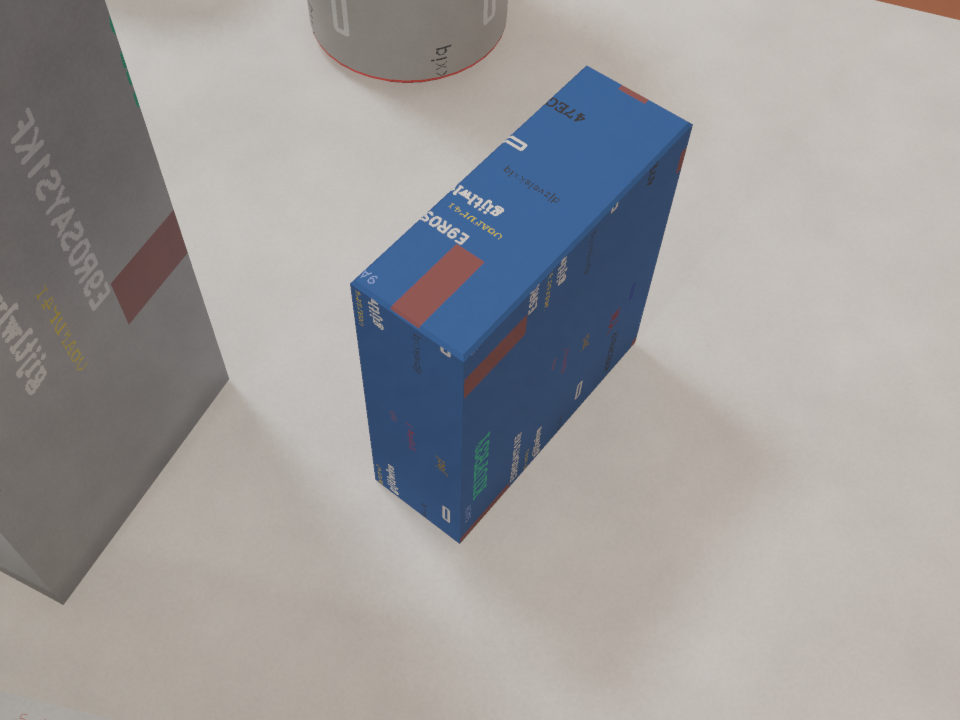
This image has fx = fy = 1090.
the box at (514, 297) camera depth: 203 millimetres
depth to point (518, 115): 347 millimetres
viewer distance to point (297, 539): 268 millimetres
